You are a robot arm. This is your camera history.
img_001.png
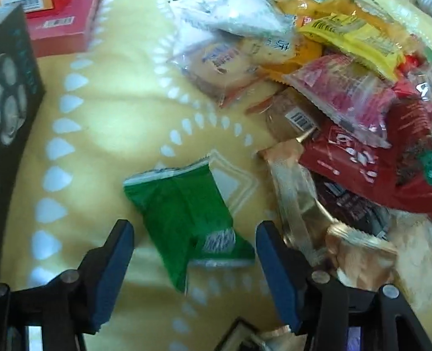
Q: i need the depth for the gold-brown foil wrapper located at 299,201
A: 12.5 centimetres
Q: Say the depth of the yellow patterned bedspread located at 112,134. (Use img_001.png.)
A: 13.6 centimetres
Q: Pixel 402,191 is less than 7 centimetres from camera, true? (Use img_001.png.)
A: No
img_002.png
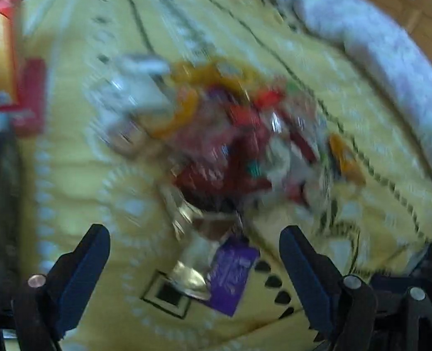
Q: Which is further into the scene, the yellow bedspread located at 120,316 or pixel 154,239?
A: Pixel 154,239
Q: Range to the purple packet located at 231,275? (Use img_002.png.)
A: 21.2 centimetres
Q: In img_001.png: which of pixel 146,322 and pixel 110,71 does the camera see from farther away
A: Pixel 110,71
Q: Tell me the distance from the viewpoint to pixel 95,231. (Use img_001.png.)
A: 11.0 centimetres
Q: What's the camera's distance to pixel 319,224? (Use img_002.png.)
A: 28.9 centimetres
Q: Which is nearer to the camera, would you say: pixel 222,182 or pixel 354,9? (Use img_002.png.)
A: Pixel 222,182
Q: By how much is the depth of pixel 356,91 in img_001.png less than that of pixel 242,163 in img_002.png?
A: 12.5 centimetres
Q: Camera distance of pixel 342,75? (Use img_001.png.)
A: 13.4 centimetres
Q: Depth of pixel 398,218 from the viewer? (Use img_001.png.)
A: 14.6 centimetres
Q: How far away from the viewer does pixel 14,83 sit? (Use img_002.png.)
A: 21.6 centimetres
